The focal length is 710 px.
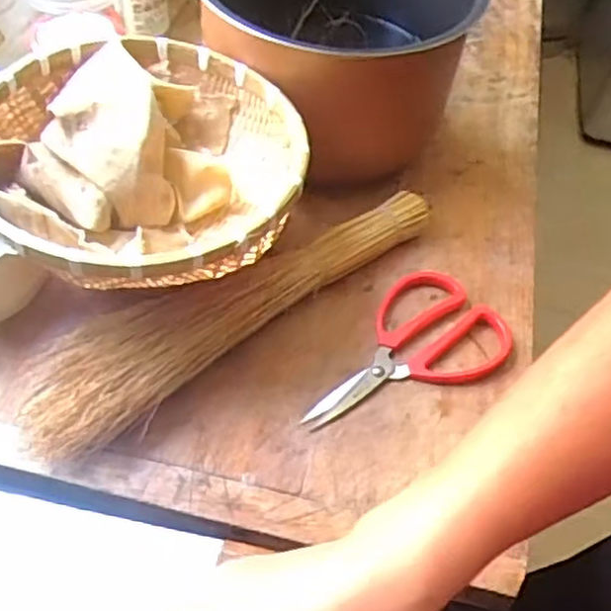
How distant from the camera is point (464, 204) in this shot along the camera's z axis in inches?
24.78

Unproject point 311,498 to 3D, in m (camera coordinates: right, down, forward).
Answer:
(0.004, 0.121, 0.445)

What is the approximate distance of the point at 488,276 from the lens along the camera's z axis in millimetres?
580

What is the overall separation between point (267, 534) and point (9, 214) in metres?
0.248

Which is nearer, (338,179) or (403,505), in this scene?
(403,505)

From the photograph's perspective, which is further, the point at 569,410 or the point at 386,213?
the point at 386,213

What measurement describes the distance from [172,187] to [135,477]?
199 millimetres

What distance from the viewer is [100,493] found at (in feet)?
1.443

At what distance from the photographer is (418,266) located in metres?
0.579

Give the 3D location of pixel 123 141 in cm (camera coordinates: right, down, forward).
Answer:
(-12.0, -10.7, 46.7)

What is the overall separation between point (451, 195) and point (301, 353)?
0.220 m

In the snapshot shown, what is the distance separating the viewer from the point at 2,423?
45.7 cm

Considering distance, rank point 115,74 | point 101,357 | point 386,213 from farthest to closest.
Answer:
point 386,213, point 115,74, point 101,357

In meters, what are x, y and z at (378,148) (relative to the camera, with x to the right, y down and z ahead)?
(0.059, -0.128, 0.589)

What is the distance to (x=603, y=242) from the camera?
2074 millimetres

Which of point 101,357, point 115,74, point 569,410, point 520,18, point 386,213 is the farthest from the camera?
point 520,18

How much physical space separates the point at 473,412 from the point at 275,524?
0.519 feet

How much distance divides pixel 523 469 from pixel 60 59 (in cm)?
42.2

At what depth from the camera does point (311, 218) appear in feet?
1.988

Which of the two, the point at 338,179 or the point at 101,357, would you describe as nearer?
the point at 101,357

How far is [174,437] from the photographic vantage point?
464mm

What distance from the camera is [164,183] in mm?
484

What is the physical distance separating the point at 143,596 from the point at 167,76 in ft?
1.220
